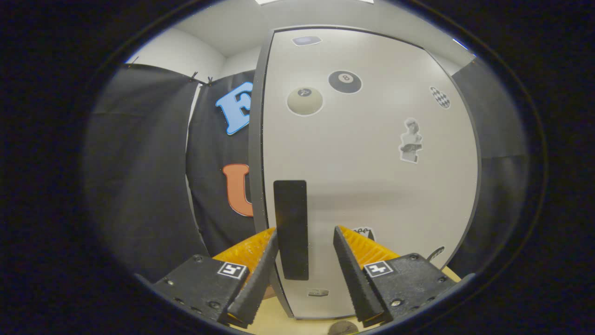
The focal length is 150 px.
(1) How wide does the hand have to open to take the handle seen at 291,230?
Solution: 3.1cm
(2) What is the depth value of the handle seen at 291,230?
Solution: 13.9cm
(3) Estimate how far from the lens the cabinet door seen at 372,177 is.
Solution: 15.6cm
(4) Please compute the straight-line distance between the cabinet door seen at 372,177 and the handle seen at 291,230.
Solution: 10.7cm
